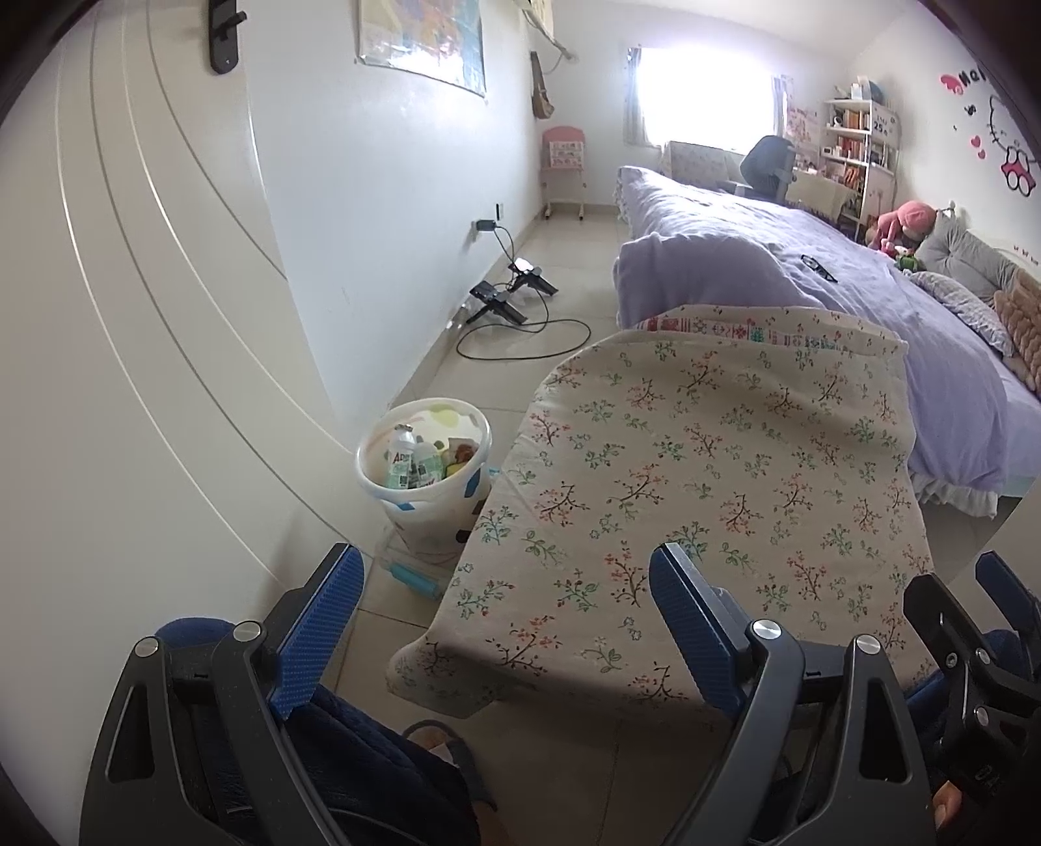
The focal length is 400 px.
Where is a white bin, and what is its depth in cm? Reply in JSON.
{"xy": [435, 518], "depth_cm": 47.6}
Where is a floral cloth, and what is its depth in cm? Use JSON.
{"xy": [753, 438], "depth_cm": 45.1}
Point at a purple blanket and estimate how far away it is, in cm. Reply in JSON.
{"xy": [703, 245], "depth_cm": 45.4}
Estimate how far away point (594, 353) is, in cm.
55.2
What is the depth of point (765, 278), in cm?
42.5
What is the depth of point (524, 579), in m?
0.344
